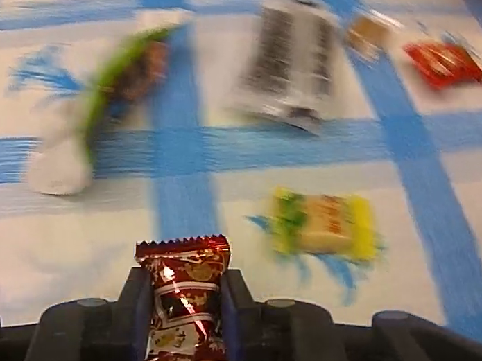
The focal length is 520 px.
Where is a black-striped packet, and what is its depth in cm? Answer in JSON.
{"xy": [290, 66], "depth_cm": 24.8}
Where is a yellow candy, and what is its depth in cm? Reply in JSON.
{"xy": [325, 226], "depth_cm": 20.6}
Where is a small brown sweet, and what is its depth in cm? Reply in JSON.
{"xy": [367, 35], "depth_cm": 28.4}
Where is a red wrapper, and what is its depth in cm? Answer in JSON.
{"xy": [443, 63], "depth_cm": 26.4}
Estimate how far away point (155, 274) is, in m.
0.153
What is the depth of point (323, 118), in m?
0.256
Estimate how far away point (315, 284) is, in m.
0.203
